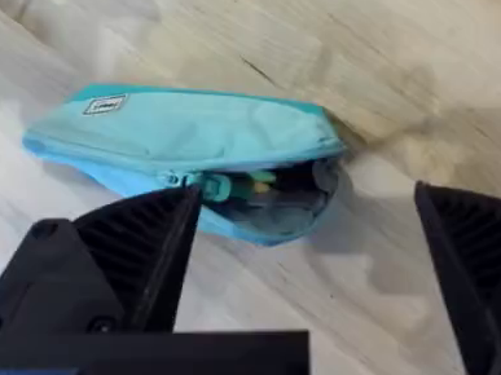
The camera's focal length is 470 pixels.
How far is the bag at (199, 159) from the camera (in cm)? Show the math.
Actual size ≈ 22.3 cm
Edge pixels: (26, 132), (338, 182)
Size in the image = √((338 − 26)² + (182 − 132)²) = 316 px
Depth = focal length × actual size ÷ size in the image = 470 × 22.3 ÷ 316 = 33.2 cm
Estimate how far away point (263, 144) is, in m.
0.285
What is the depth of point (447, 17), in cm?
33.7
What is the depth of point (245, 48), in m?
0.373
